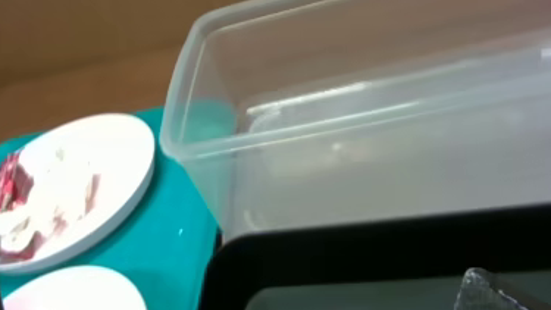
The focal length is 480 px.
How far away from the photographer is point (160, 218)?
37.0 cm

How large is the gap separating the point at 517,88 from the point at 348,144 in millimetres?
81

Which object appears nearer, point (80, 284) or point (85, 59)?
point (80, 284)

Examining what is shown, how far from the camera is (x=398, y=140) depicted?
0.821 ft

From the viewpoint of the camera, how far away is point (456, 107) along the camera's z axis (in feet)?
0.76

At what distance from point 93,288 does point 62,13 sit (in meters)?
0.47

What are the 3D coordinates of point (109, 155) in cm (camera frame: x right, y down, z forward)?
(-15.9, 0.0, 44.2)

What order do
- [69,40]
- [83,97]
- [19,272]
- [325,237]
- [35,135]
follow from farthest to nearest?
[69,40] → [83,97] → [35,135] → [19,272] → [325,237]

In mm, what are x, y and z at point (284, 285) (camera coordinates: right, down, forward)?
(4, 79, 298)

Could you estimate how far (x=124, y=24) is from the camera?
2.038ft

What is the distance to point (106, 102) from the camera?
55.6 centimetres

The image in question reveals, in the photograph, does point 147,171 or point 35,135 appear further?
point 35,135

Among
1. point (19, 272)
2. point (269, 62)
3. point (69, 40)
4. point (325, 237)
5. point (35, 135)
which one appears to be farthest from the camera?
point (69, 40)

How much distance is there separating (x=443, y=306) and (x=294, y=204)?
0.308ft

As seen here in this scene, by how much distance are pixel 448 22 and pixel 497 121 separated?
0.607 feet

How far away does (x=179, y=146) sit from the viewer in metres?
0.26

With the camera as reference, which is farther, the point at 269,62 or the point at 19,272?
the point at 269,62

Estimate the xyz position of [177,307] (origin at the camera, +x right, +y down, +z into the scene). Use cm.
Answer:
(-6.3, 9.6, 30.4)

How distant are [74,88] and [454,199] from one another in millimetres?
506

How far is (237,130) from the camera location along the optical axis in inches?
16.71

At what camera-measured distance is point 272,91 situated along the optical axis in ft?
1.44

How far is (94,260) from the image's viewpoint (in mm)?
352

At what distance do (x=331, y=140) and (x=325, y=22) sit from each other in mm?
179
